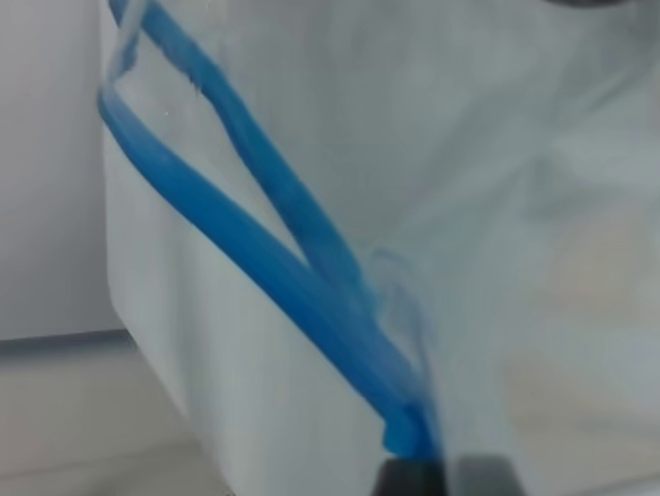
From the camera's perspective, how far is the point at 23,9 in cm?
78.3

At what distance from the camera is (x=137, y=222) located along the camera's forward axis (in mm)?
726

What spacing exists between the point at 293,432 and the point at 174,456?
104.1 cm

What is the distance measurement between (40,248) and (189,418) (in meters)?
0.281

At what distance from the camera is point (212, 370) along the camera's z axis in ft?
1.978

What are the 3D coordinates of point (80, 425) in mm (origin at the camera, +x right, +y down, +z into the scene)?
(-323, 232, 1413)

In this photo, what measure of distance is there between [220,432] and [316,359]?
0.160 meters

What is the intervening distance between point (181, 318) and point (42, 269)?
27.4 cm

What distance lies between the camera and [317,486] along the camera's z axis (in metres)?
0.476

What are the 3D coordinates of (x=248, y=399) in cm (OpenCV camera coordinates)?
(-4.2, 7.9, 55.1)

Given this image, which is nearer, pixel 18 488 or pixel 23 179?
pixel 23 179

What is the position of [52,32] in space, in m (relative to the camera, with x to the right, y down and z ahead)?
(-0.201, -0.157, 0.798)

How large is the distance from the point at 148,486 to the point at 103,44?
86.4 cm

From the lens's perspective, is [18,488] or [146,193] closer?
[146,193]

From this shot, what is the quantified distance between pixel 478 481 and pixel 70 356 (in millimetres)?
1293

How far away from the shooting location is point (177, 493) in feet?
5.045

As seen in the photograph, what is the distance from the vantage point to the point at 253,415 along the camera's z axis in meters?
0.545

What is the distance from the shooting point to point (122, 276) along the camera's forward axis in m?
0.784

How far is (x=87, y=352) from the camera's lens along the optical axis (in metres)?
1.356

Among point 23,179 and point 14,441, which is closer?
point 23,179

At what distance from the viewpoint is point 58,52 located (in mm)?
806

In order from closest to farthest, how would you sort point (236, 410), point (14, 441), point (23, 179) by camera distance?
1. point (236, 410)
2. point (23, 179)
3. point (14, 441)

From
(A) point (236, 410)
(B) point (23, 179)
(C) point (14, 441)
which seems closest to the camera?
(A) point (236, 410)
